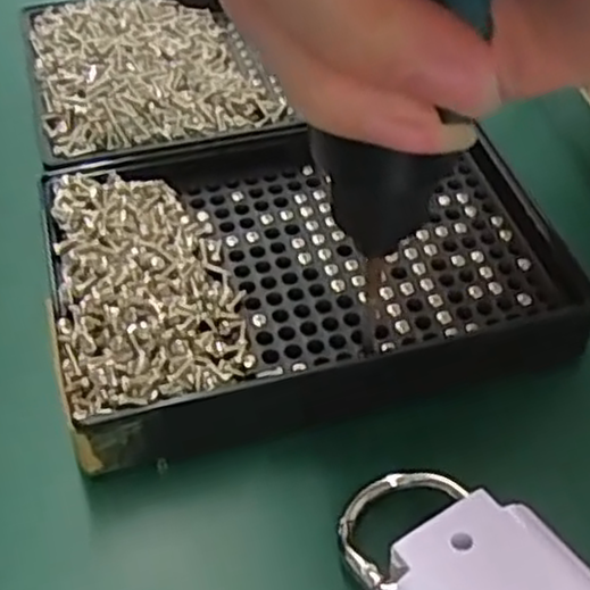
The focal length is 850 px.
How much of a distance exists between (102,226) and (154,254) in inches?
0.62

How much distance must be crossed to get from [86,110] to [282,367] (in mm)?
103

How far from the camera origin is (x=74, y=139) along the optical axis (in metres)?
0.251

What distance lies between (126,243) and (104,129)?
0.047m

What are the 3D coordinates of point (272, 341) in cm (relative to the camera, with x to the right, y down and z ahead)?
(-0.6, 1.2, 22.0)

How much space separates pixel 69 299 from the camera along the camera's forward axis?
21.4cm

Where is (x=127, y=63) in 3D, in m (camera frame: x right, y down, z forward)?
(-0.053, -0.074, 0.270)

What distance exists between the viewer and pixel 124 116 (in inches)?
10.06

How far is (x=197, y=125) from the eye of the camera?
0.260 m

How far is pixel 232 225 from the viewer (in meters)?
0.246

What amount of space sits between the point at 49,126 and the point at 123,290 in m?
0.074

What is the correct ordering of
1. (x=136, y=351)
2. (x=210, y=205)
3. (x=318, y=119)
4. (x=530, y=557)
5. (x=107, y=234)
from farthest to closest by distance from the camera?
1. (x=210, y=205)
2. (x=107, y=234)
3. (x=136, y=351)
4. (x=530, y=557)
5. (x=318, y=119)

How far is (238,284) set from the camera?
0.231 metres

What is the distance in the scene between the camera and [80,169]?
0.245 metres

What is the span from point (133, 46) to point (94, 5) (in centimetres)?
2.6

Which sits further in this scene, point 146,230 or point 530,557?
point 146,230

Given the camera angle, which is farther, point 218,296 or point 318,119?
point 218,296

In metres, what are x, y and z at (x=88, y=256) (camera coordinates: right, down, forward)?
(-0.053, -0.010, 0.219)

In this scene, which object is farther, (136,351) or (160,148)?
(160,148)

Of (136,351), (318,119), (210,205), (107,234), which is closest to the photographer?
(318,119)

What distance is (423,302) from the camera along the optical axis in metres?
0.228

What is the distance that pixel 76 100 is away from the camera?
0.845ft

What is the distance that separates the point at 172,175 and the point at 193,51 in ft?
0.193
